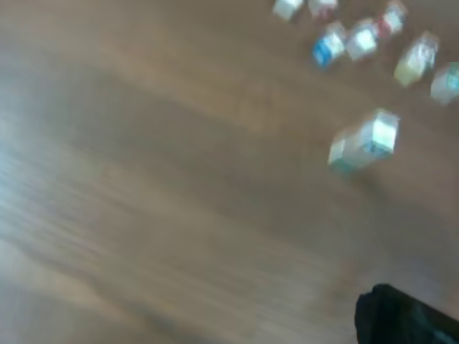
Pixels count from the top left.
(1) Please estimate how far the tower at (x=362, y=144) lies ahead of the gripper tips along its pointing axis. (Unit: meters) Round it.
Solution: Roughly 0.37 m.
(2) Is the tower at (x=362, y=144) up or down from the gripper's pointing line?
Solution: Down.
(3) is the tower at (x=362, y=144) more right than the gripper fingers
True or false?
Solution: True.
